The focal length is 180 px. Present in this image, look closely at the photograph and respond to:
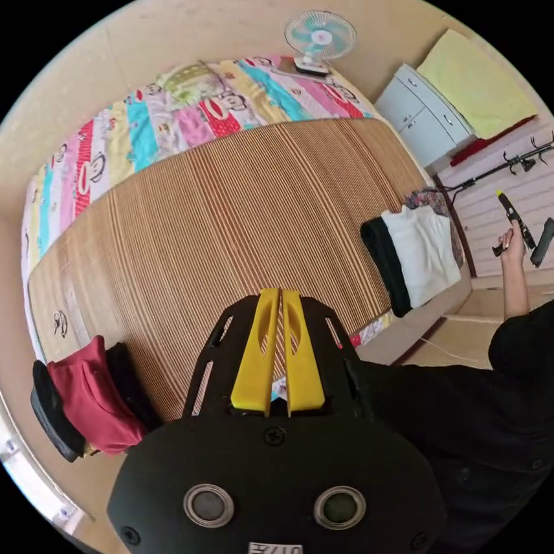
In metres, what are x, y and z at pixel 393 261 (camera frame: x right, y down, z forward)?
(0.411, -0.062, 0.571)

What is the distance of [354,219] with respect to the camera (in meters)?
0.634

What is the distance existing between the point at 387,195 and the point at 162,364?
3.537 feet

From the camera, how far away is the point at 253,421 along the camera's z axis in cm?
4.7

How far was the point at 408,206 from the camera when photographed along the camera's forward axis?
660 millimetres

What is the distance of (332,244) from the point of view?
608mm

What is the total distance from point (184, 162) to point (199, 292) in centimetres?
49.8

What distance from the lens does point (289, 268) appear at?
1.881 ft

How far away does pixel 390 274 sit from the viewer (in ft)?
1.876

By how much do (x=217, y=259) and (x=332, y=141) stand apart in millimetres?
701

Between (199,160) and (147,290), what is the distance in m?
0.495

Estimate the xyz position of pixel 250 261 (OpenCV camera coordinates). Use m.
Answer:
(-0.083, -0.049, 0.557)

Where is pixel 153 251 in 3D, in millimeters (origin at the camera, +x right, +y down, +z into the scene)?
(-399, -90, 512)

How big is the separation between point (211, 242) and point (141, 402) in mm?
581

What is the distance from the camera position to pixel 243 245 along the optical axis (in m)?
0.560

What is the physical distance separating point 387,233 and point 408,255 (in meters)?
0.112

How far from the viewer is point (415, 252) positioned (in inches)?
21.70

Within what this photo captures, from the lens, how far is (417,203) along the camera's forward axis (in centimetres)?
64.1
